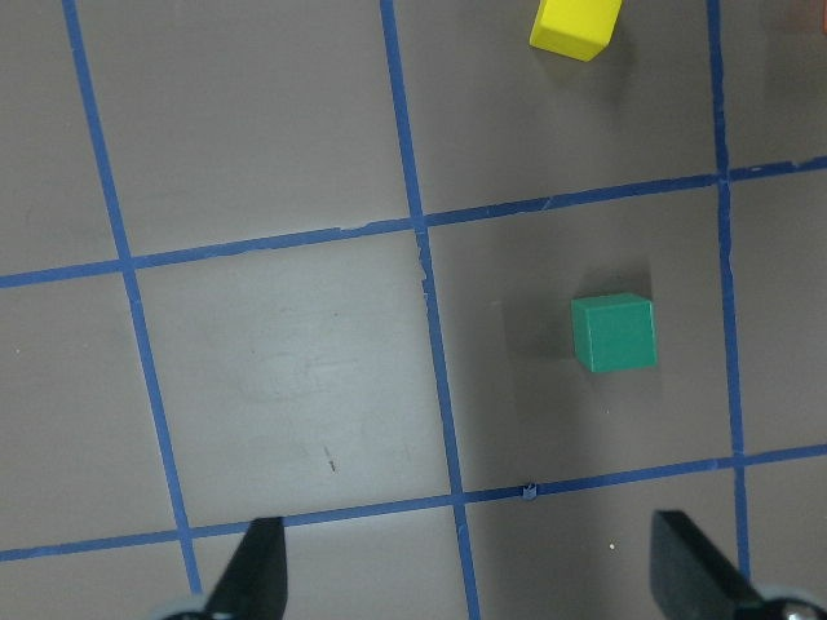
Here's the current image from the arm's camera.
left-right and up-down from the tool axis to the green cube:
right by 13 centimeters, then up by 1 centimeter
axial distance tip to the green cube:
28 centimeters
